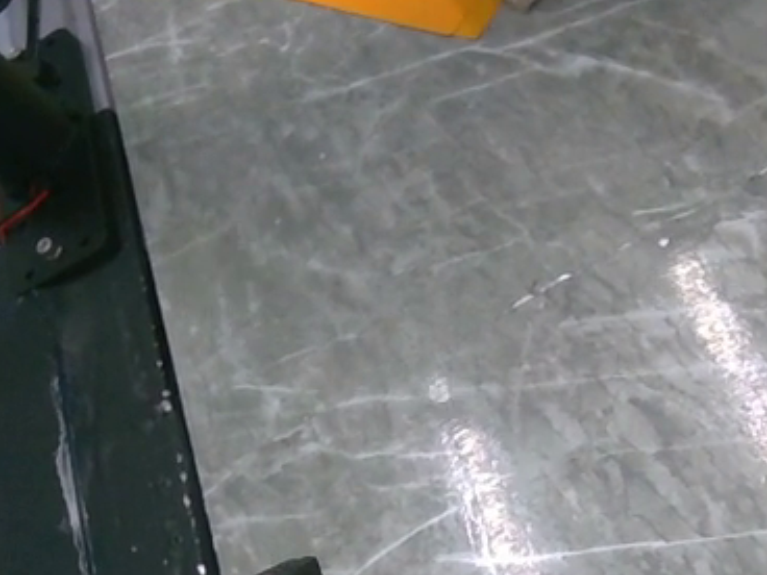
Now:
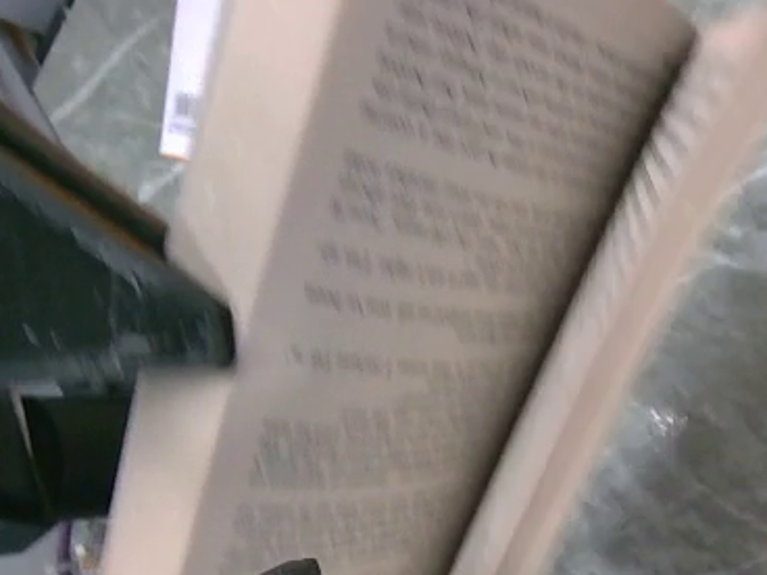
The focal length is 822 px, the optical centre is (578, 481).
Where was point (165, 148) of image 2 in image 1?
out of view
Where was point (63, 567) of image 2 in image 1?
out of view
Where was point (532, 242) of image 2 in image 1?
out of view
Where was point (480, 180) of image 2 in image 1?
out of view
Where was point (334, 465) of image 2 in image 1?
out of view
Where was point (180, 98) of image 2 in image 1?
out of view
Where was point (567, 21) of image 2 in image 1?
out of view
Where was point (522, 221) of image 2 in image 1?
out of view
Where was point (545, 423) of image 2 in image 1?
out of view
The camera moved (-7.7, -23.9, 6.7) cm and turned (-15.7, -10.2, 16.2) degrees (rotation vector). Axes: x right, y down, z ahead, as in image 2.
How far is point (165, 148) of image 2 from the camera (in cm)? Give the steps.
In image 1: out of view, so can't triangulate
Depth ≈ 42.1 cm
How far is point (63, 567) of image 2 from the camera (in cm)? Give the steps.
In image 1: out of view, so can't triangulate
Depth ≈ 47.9 cm
